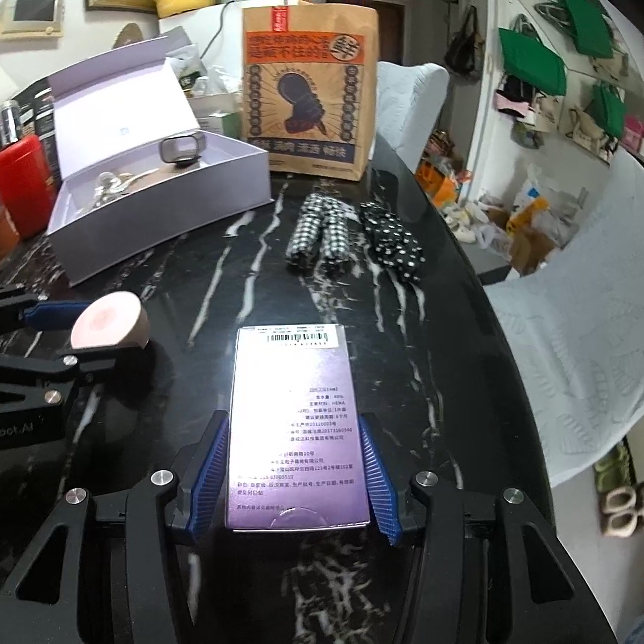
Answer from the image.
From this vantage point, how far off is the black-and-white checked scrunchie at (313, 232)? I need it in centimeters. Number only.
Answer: 22.1
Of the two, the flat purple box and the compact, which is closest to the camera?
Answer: flat purple box
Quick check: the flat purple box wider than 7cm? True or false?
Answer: false
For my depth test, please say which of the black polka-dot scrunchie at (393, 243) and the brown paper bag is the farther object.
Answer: brown paper bag
